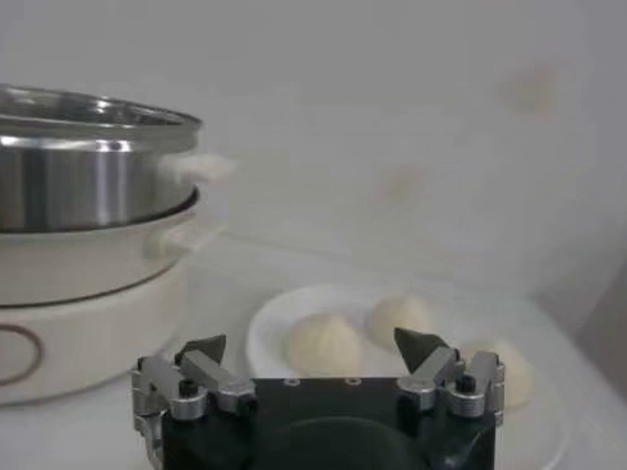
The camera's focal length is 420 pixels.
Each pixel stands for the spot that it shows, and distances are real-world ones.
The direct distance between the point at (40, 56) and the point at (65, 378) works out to 63.2 cm.
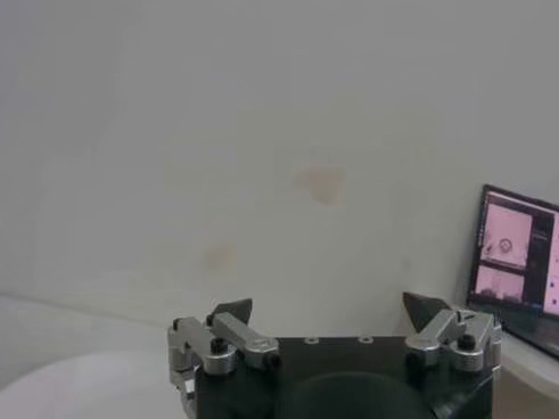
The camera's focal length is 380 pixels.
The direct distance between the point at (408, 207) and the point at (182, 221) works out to 43.1 cm.
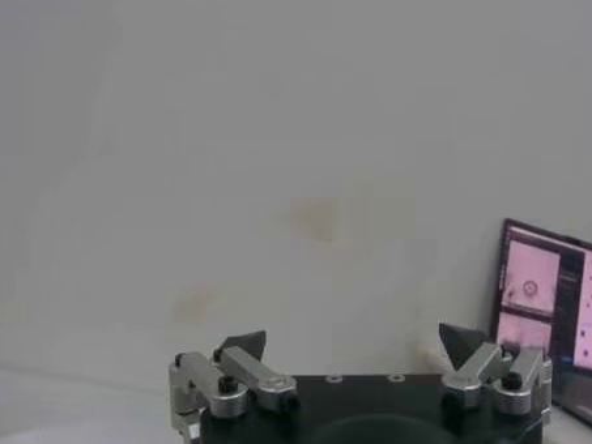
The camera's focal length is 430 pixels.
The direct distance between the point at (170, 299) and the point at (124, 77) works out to 34.0 cm.
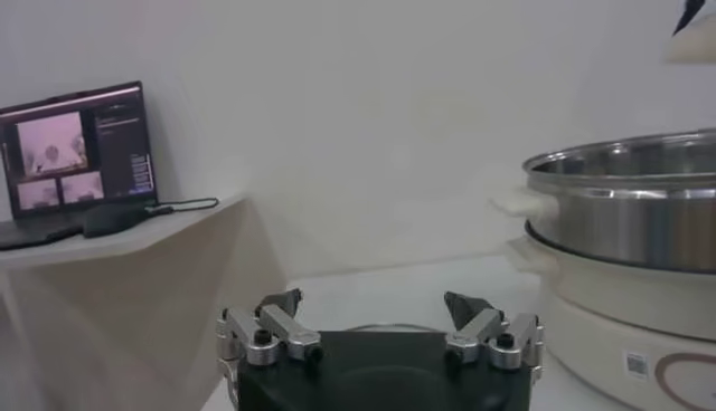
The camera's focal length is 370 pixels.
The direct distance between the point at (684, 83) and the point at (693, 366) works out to 58.4 cm.
